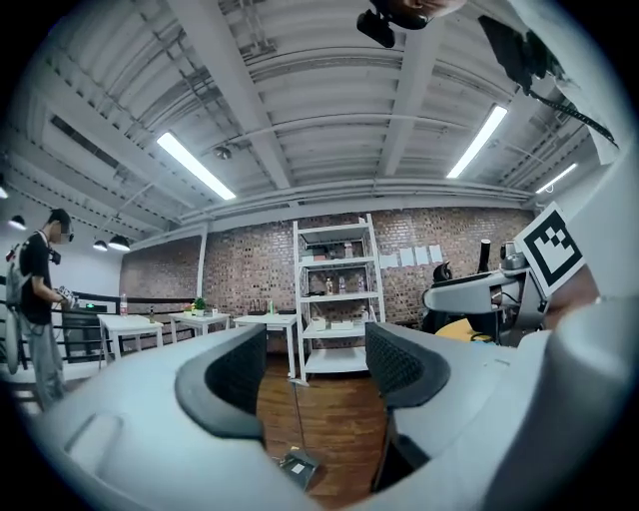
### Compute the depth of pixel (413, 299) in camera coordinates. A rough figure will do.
Around 211cm.

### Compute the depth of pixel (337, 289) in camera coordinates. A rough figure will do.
Around 229cm.

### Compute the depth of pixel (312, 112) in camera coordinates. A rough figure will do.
Around 137cm.

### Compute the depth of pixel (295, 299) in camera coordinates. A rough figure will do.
Around 234cm.

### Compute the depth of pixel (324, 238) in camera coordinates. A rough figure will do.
Around 223cm.

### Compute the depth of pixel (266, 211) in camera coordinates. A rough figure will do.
Around 275cm.

